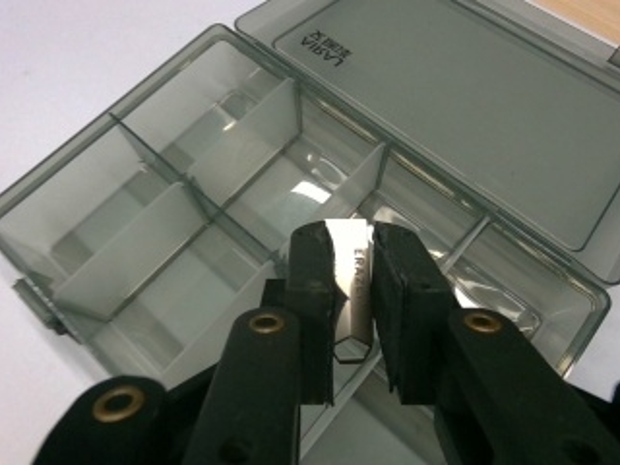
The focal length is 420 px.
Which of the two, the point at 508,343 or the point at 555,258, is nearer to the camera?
the point at 508,343

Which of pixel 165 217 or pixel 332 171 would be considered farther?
pixel 332 171

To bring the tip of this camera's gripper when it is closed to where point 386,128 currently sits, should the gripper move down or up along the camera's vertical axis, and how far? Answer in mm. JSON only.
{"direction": "up", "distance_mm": 50}

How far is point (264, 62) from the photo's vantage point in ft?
0.636

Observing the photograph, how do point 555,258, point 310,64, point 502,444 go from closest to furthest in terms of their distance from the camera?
1. point 502,444
2. point 555,258
3. point 310,64

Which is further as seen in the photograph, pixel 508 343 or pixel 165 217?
pixel 165 217

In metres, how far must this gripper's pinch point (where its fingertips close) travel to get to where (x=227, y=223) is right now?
0.094

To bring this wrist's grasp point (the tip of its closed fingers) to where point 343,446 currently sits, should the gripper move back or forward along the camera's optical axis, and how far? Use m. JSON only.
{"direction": "forward", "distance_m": 0.051}

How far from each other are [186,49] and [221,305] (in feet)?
0.374

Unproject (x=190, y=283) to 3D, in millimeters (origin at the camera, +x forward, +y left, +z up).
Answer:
(189, 53, -23)

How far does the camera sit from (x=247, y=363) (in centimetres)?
5.9

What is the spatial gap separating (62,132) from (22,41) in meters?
0.073

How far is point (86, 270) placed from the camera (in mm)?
149

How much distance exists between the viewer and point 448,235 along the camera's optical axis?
19.4 centimetres

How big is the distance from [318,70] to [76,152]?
11.9 centimetres

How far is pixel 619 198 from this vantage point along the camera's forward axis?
0.189 meters

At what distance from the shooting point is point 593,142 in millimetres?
202

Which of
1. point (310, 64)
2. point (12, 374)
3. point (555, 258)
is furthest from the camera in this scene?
point (310, 64)

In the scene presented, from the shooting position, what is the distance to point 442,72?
0.221m

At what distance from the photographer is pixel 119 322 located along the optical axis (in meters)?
0.183

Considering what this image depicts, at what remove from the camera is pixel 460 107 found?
21.3 cm

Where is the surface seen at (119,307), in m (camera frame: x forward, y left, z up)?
(0.184, 0.083, -0.033)

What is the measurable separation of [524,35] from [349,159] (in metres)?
0.123

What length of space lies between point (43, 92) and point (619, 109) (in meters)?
0.302

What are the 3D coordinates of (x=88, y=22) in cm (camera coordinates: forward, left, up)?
(24.9, 13.2, 12.5)

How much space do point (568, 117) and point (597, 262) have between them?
8.1cm

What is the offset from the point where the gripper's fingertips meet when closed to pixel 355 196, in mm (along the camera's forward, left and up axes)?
(72, -10, 24)
